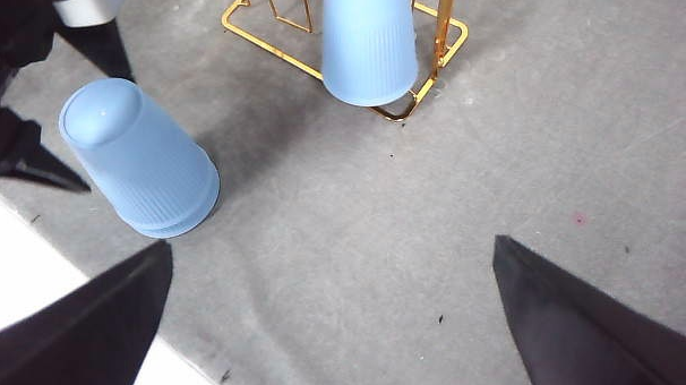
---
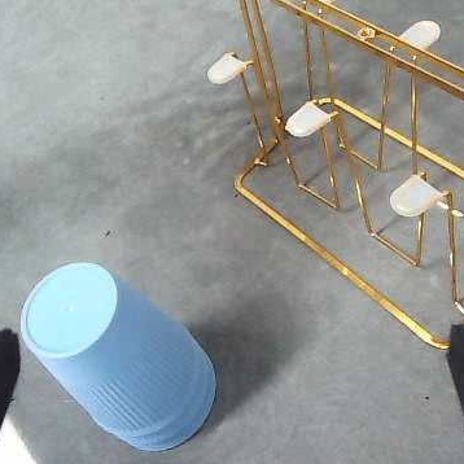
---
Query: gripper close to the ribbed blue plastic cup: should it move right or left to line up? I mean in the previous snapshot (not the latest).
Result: Left.
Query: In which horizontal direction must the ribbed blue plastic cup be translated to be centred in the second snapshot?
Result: Right.
